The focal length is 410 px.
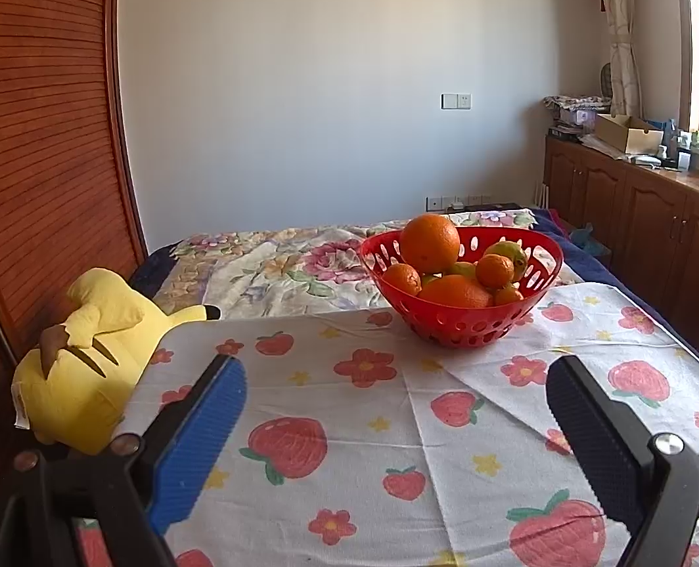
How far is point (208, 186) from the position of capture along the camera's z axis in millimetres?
2149

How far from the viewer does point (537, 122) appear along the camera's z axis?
6.782 ft

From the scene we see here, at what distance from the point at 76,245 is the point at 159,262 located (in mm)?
412

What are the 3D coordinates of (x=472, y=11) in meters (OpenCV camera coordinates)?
(0.635, -1.473, 1.748)

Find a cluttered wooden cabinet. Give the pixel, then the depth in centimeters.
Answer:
(665,220), 125.1 centimeters

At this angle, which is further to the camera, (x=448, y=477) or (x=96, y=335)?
(x=96, y=335)

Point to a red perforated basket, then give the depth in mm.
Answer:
(494, 329), 409 mm

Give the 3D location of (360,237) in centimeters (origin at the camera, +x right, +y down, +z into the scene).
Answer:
(3.8, -16.5, 143.3)

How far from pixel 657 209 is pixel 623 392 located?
1.413m

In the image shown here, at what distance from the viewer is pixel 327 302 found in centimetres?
107.5

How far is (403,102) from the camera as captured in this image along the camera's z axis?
1.998 meters

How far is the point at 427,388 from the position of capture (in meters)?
0.405

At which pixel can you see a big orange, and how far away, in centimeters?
(429, 243), 48.9 centimeters

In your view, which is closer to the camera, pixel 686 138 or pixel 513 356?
pixel 513 356

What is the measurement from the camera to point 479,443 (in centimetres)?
33.0

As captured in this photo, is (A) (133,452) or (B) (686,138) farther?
(B) (686,138)

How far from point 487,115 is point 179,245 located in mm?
1750

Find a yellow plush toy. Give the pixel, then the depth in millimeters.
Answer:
(87, 358), 554 millimeters

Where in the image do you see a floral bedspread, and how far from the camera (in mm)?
(284, 266), 1290 mm

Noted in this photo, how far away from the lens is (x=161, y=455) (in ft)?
0.250

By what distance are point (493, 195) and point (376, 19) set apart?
4.074ft

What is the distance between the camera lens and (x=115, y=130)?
1049 mm

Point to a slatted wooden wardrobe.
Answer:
(8, 142)
